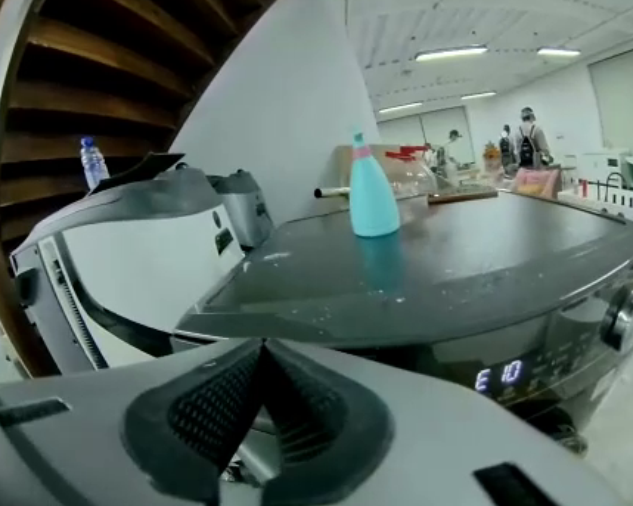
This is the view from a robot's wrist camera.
Prompt: The spot at pixel (297, 43) closer than 7 ft to the lens?
Response: Yes.

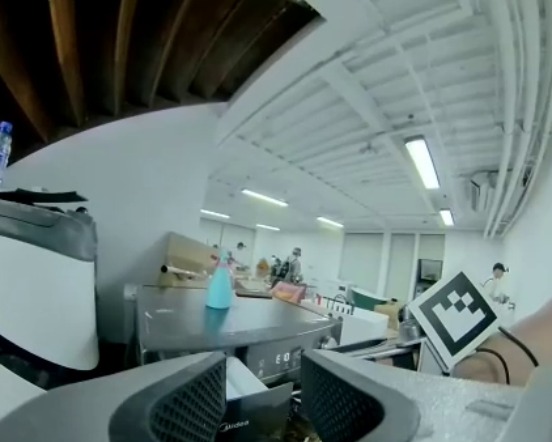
Prompt: The spot at pixel (195, 343) closer than 0.6 ft to the lens?
Response: No.

